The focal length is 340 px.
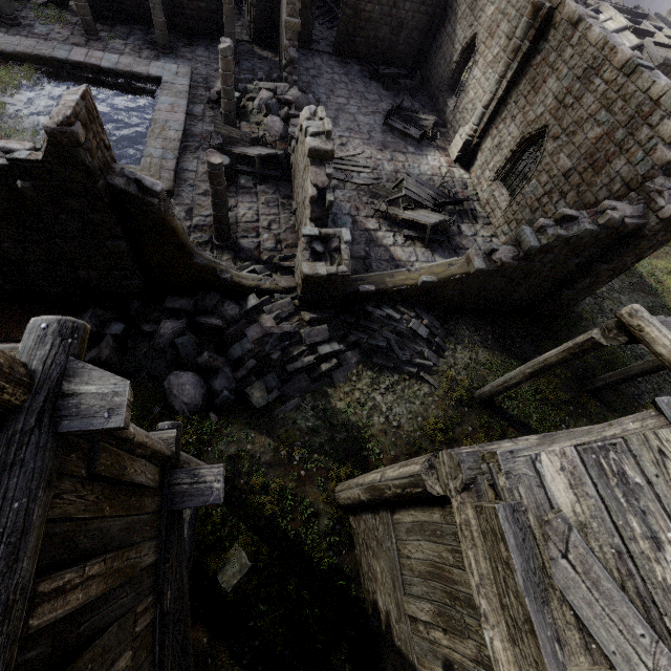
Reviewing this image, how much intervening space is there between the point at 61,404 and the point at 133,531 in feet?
6.24

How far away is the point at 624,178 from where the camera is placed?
10523mm

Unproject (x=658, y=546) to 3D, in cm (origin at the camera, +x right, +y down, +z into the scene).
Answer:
(298, 195, 309)

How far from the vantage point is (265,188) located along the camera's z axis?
14.3 m

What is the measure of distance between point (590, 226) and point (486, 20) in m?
13.9

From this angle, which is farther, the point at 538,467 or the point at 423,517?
the point at 423,517

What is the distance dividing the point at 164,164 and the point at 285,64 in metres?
9.03

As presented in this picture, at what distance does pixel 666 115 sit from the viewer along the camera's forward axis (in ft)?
30.8

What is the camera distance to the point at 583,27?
11688 millimetres

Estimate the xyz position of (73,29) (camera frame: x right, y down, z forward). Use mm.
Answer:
(-13645, -15941, 17500)

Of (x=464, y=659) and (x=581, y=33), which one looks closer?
(x=464, y=659)

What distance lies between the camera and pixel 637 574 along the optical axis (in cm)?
307

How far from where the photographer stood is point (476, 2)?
17.1 m

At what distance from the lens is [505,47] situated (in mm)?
15266

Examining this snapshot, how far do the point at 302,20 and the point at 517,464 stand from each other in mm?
26250

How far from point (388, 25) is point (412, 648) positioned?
28.7m

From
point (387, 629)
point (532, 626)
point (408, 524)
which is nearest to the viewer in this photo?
point (532, 626)

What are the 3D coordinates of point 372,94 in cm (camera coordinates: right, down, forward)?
(226, -1460, 2036)

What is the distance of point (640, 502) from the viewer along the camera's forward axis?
129 inches

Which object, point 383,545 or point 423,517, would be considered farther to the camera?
point 383,545

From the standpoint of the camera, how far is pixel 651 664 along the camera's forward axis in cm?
272

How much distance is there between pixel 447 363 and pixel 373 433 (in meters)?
3.91

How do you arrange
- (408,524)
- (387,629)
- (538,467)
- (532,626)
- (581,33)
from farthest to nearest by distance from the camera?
(581,33)
(387,629)
(408,524)
(538,467)
(532,626)
